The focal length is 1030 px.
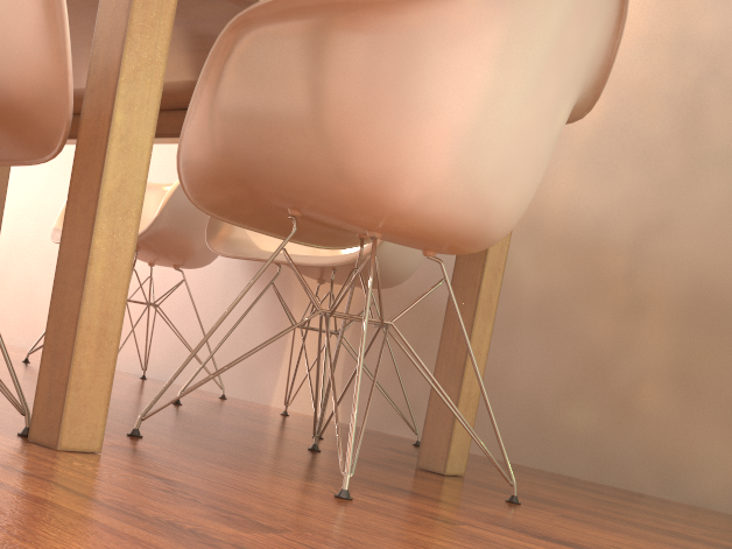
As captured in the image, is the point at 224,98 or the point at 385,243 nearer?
the point at 224,98

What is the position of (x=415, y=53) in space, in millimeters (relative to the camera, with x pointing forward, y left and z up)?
(1553, -69, 314)

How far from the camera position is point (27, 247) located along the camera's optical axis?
4.62 meters

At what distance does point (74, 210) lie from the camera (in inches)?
56.8

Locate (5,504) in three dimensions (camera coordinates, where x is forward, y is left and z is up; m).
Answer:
(0.94, 0.34, -0.22)

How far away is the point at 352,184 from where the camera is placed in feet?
5.29

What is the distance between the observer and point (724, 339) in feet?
8.52

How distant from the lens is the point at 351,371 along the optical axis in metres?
3.31

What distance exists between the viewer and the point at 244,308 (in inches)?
145

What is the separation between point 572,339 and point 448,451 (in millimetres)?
857

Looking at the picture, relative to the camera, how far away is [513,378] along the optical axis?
9.65 ft

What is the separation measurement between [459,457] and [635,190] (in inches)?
41.0

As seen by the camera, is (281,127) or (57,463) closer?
(57,463)

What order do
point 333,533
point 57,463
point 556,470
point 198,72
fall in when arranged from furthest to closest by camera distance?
point 556,470 > point 198,72 > point 57,463 > point 333,533

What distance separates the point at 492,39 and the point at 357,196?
0.97 feet

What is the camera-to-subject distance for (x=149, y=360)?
3.96m

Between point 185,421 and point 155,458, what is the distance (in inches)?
29.9

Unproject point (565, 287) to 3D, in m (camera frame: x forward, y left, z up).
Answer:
(2.90, -0.55, -0.04)

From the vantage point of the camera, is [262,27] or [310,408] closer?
[262,27]

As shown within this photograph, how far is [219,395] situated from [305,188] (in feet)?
6.62

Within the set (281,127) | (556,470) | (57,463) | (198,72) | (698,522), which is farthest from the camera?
(556,470)

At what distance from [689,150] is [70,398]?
6.22 ft

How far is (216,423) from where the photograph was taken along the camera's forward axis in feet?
7.69
